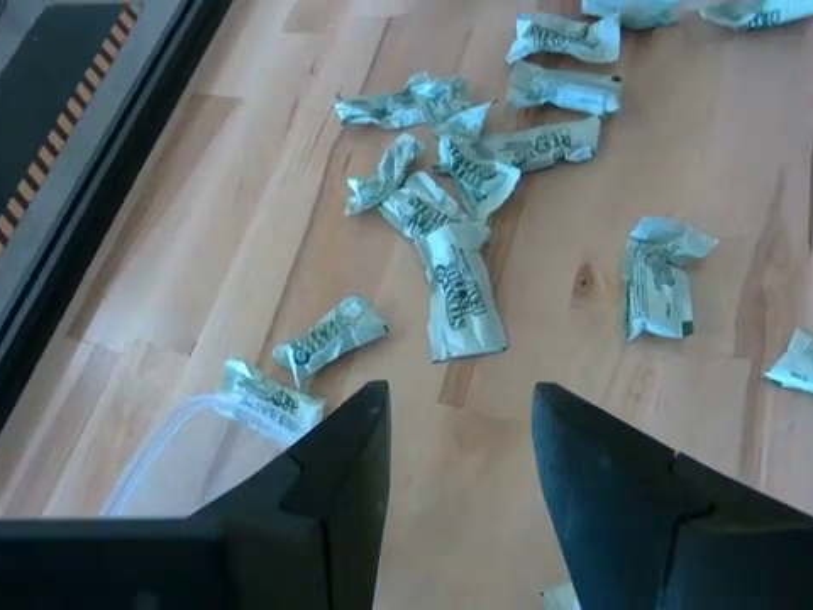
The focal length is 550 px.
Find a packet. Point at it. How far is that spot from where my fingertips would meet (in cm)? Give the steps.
Where the fingertips would meet: pixel (464, 406), depth ≈ 11.0 cm
Packet: pixel (666, 244), depth ≈ 22.4 cm
Ahead = object depth - fingertip depth = 22.4 - 11.0 = 11.4 cm
Right of the fingertips ≈ 9.4 cm
Down from the fingertips ≈ -4.6 cm
Total distance = sqrt(ahead^2 + right^2 + down^2) = sqrt(11.4^2 + 9.4^2 + (-4.6)^2) = 15.5 cm
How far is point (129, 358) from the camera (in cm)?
28.8
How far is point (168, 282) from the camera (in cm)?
30.1
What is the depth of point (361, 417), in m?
0.087
